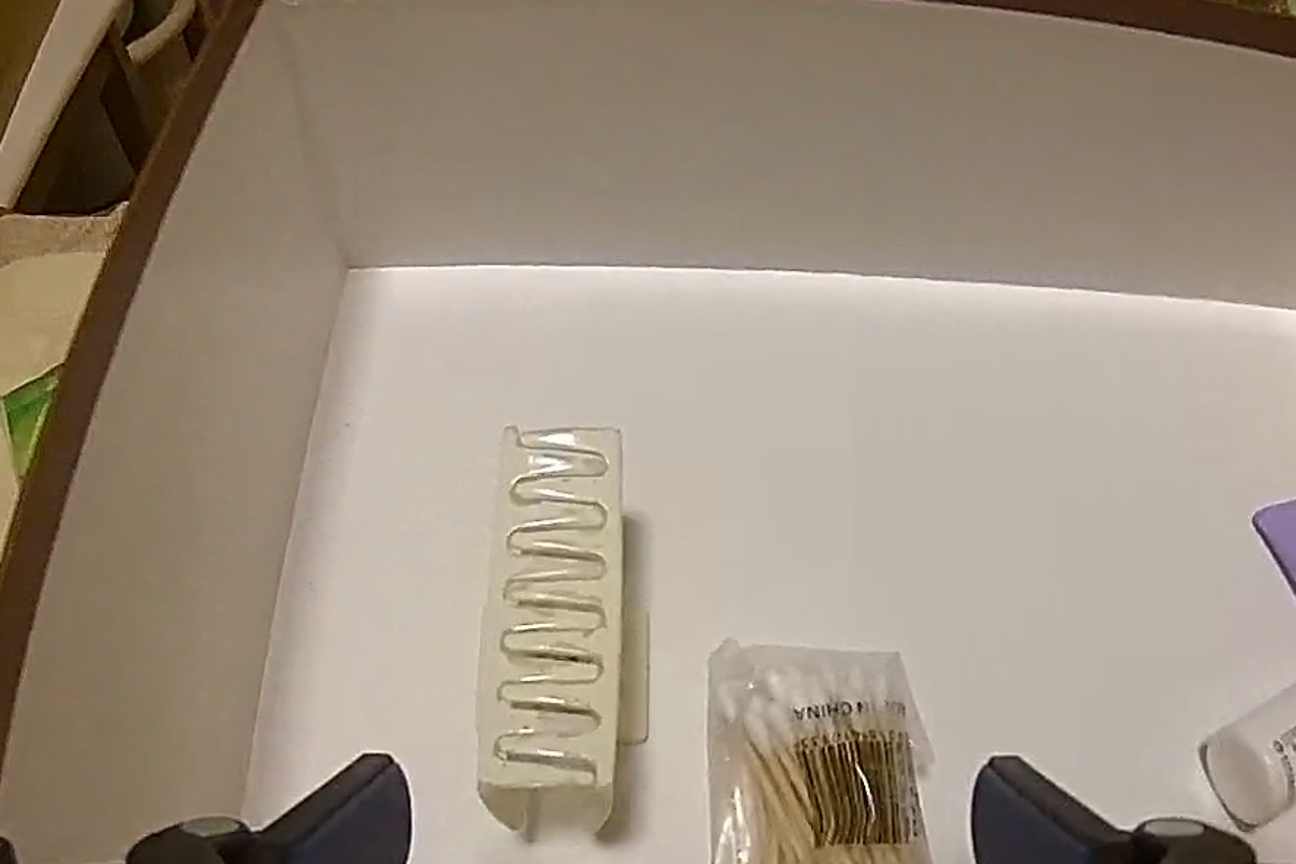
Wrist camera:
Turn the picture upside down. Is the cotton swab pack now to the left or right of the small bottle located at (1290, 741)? right
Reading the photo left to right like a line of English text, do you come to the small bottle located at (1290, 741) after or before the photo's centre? after
